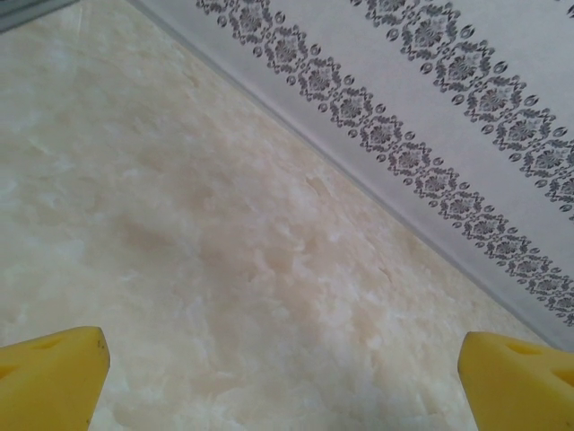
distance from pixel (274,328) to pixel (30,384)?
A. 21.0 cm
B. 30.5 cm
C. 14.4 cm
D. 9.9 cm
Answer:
B
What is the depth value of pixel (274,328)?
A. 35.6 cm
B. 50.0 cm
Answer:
A
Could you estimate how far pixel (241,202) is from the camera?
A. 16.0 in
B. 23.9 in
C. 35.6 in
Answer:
A
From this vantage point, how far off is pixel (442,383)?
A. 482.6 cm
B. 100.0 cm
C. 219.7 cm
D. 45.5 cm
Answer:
D
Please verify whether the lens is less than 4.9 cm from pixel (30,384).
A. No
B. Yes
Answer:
A
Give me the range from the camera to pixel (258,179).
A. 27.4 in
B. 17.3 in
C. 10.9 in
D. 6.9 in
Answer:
B
